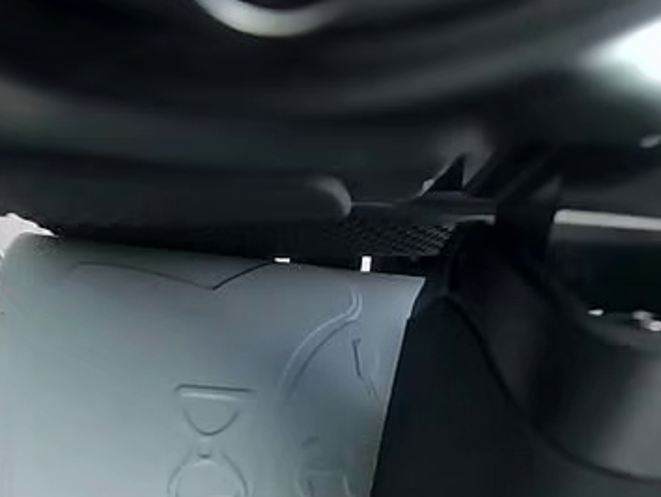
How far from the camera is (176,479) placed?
0.079m

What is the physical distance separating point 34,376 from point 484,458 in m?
0.064

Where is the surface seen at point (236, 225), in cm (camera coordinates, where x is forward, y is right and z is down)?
(7.9, -1.3, -0.3)

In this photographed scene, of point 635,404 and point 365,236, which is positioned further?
point 365,236

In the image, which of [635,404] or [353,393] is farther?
[353,393]

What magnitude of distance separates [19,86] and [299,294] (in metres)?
0.048

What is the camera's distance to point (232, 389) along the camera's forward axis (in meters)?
0.082

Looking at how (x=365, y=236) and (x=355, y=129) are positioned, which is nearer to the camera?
(x=355, y=129)

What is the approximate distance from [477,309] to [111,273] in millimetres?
54

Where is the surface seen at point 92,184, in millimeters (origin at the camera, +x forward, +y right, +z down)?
(62, -26, -7)

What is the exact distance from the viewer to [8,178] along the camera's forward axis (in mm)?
61

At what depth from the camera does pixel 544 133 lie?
5.9cm

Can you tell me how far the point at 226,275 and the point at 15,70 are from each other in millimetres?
43

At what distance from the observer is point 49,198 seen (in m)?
0.066

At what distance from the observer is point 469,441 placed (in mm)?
62

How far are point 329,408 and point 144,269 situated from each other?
35 mm

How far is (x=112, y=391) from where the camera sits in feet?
0.263

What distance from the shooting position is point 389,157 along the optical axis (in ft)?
0.194

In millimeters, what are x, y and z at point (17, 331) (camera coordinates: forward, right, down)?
(80, -46, 12)

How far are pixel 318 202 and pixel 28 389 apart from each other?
52 millimetres

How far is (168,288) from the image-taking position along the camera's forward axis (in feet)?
0.279
